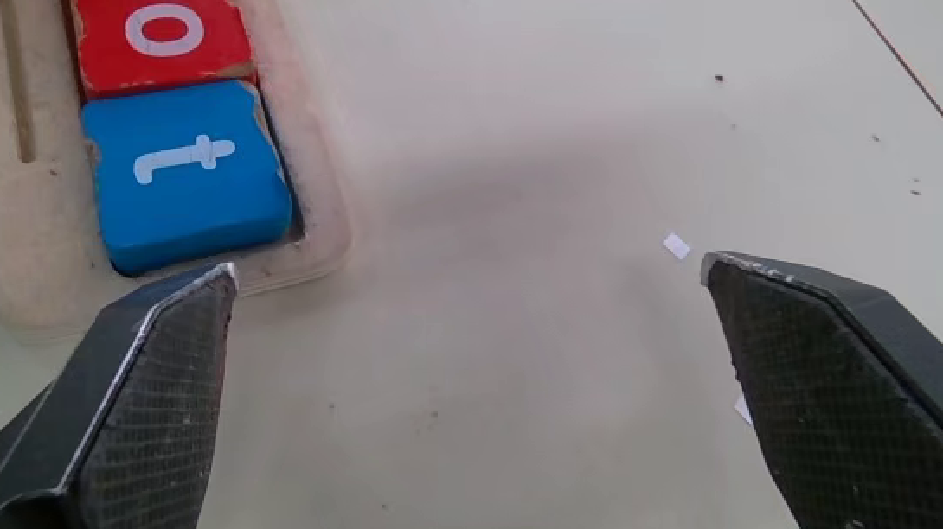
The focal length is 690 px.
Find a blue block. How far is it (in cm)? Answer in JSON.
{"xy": [189, 173], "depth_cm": 12.0}
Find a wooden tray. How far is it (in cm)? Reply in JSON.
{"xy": [51, 272], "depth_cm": 11.0}
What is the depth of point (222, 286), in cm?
9.5
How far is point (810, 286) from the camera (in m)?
0.078
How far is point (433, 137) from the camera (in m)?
0.137
